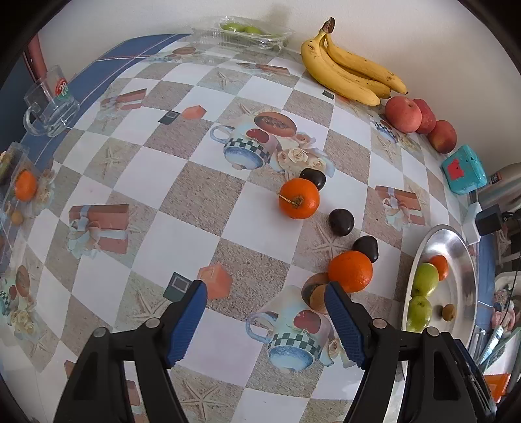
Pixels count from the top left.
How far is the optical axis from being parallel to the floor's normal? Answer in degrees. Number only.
23
